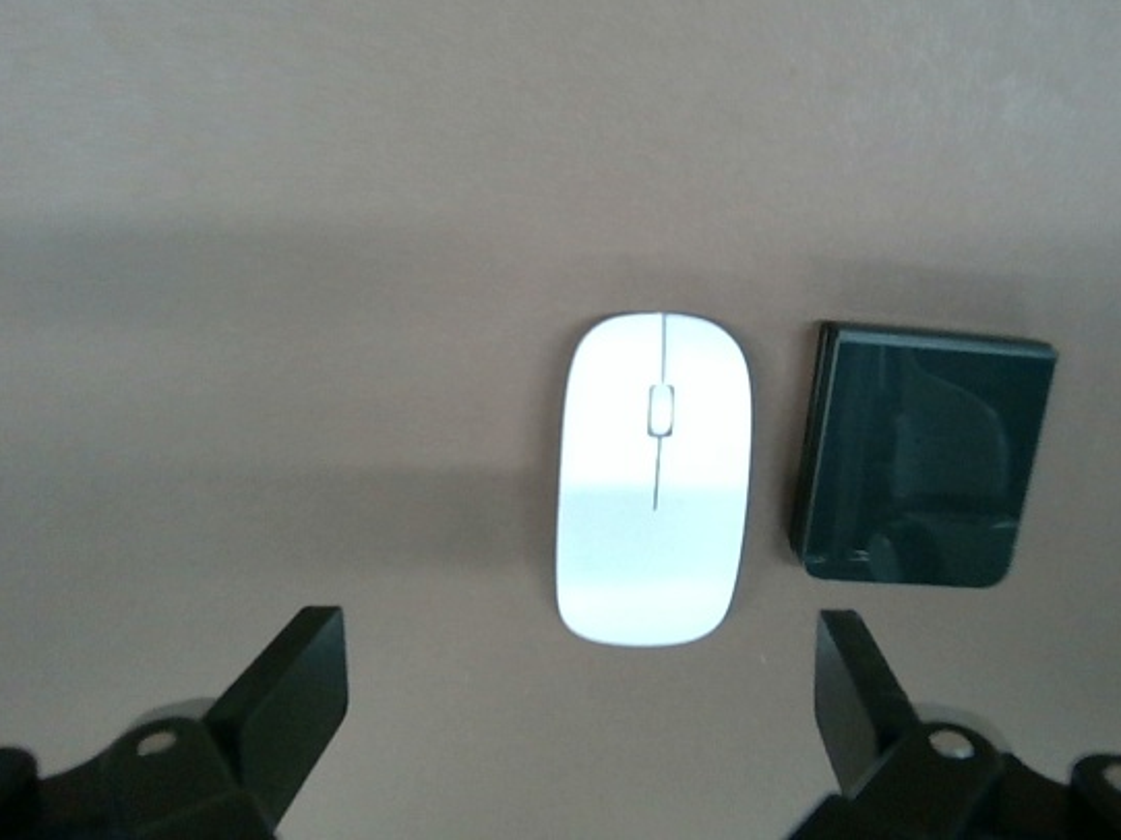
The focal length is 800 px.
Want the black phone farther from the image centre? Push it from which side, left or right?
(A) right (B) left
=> B
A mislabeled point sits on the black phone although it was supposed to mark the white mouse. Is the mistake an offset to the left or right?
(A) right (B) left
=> A
